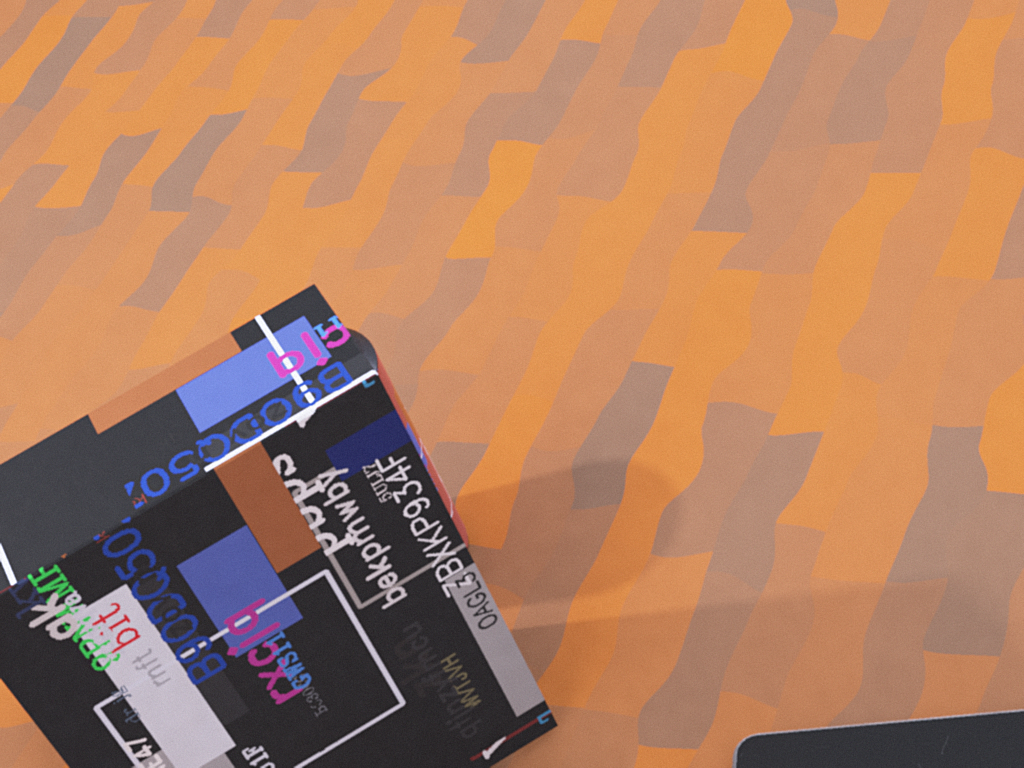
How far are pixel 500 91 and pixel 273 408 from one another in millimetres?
486

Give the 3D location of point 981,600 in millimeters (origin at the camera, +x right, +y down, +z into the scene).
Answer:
(184, 85, 885)

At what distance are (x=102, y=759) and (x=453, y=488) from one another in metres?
0.257

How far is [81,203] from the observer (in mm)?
1280

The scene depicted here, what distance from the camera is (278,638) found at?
0.818 m

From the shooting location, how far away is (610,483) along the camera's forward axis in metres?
0.994

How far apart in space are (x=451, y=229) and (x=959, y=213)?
10.35 inches

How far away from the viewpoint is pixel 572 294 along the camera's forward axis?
1090mm

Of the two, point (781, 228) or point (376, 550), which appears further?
point (781, 228)

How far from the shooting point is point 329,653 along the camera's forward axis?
0.833 meters

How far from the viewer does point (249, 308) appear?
3.817 ft

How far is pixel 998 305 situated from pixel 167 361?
0.422m

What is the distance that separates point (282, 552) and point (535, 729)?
0.525 feet

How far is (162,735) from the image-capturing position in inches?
32.28

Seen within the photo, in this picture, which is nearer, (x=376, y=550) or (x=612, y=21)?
(x=376, y=550)

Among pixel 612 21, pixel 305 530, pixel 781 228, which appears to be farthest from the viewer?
pixel 612 21

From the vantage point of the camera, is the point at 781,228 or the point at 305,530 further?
the point at 781,228

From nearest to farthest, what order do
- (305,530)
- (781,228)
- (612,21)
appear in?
(305,530)
(781,228)
(612,21)

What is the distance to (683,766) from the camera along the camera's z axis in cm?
87.5

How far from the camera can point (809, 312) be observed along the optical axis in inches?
40.51

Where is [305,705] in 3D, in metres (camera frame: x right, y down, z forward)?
(-0.077, 0.120, 0.842)

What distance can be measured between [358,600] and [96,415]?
0.116 meters

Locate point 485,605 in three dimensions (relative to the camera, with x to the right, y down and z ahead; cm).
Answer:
(-1.0, 8.4, 85.4)
